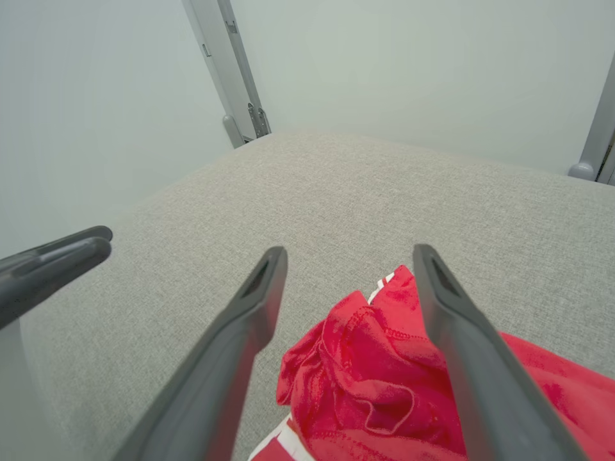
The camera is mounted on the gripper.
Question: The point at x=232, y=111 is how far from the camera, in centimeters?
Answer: 110.7 cm

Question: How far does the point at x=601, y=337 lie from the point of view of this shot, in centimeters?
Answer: 18.0 cm

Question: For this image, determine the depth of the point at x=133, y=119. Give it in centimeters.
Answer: 86.0 cm

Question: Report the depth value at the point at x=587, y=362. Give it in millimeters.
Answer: 172 mm

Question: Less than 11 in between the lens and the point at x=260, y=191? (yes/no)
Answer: No

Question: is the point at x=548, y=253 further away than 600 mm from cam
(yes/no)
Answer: No

